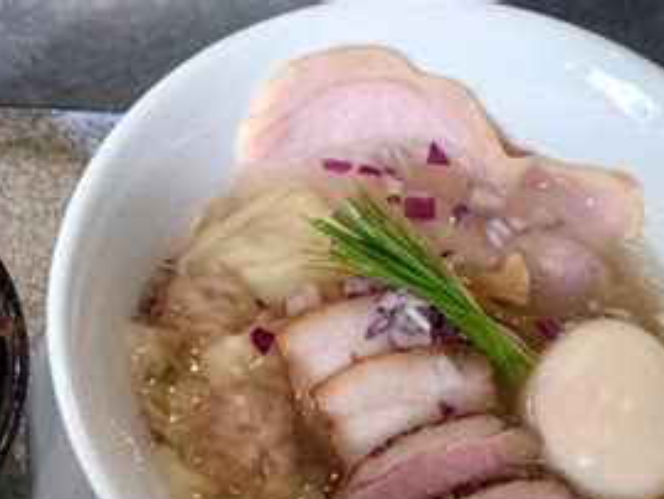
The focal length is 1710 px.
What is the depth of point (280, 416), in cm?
46.7
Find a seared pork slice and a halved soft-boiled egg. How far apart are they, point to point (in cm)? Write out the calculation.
Seared pork slice: pixel (415, 117), depth ≈ 49.4 cm
Halved soft-boiled egg: pixel (610, 411), depth ≈ 46.5 cm
Offset across the image ≈ 9.8 cm
Depth offset = 49.4 - 46.5 = 2.9 cm
Total distance = √(offset across the image² + depth offset²) = √(9.8² + 2.9²) = 10.2 cm
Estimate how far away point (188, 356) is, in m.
0.482
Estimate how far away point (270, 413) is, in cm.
46.6
